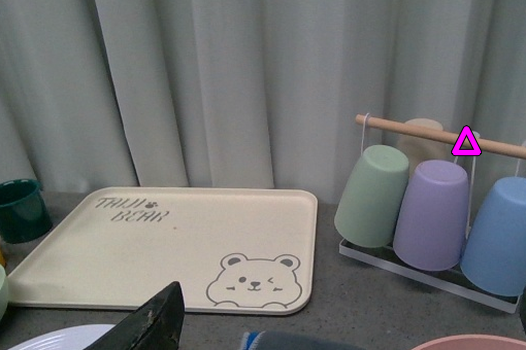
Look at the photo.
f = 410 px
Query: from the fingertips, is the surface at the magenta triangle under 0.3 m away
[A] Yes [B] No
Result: B
